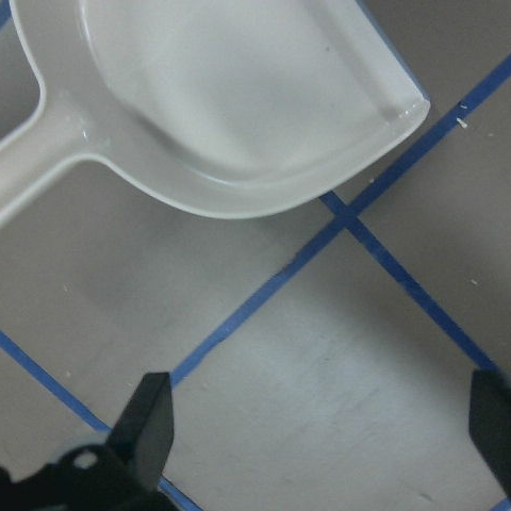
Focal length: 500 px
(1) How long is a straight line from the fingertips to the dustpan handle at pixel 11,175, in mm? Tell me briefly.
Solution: The dustpan handle at pixel 11,175 lies roughly 212 millimetres from the fingertips.
